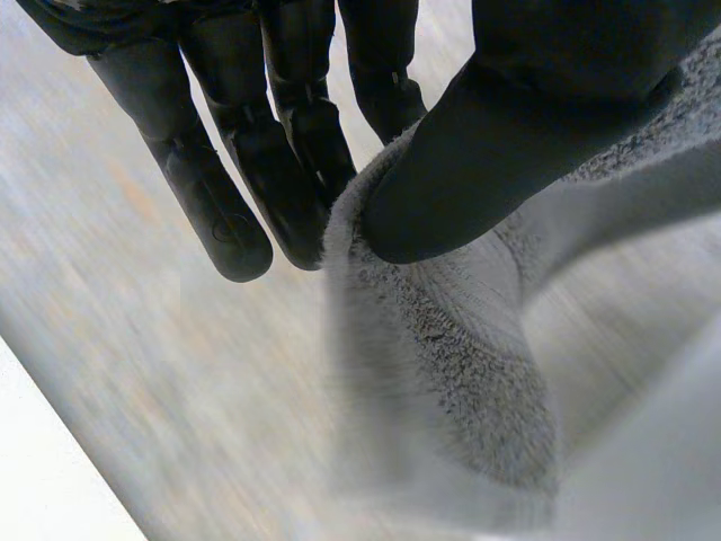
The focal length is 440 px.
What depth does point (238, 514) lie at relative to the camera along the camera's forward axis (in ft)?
1.692

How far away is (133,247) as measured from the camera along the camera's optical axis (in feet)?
1.783

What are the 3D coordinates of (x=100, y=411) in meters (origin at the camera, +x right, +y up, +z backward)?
(-0.310, -0.164, -0.521)

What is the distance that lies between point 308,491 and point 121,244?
14.88 inches

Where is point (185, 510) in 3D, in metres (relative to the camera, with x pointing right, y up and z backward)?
(-0.206, -0.276, -0.513)

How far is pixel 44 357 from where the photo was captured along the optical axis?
52.5 cm

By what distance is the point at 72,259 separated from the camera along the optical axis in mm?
539

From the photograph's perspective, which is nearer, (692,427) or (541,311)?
(692,427)

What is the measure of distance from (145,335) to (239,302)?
0.388 feet

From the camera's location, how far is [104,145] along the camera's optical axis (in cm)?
55.5

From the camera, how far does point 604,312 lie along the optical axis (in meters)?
0.574

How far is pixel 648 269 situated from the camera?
584 mm

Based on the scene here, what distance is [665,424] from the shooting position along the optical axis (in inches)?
18.20

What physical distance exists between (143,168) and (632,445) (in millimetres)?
656

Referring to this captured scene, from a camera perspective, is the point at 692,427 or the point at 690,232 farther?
the point at 690,232

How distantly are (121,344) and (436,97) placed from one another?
0.511 m

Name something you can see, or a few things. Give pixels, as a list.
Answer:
- grey terry-cloth towel (451, 373)
